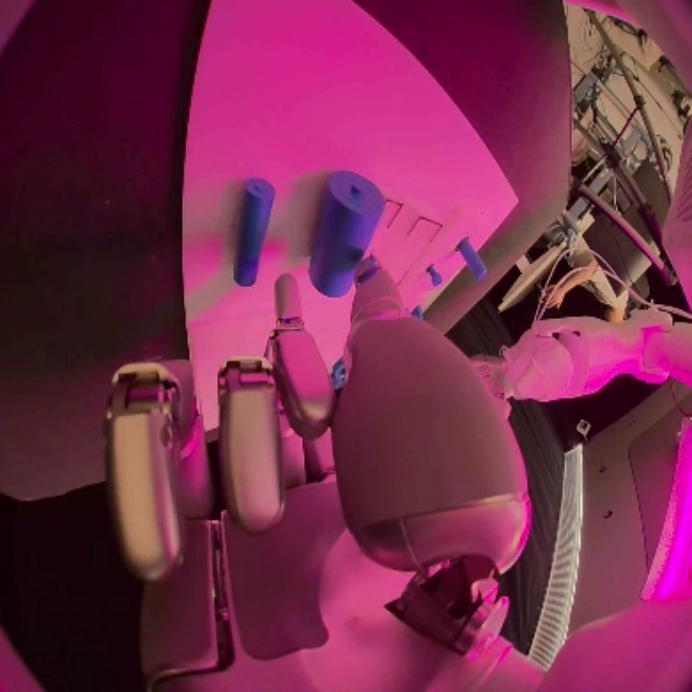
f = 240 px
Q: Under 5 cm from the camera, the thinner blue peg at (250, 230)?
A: no
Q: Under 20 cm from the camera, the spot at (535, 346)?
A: no
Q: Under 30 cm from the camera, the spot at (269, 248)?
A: yes
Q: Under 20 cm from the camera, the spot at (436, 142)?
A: yes
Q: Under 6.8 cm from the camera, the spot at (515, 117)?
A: no
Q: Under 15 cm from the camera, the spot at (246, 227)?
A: yes
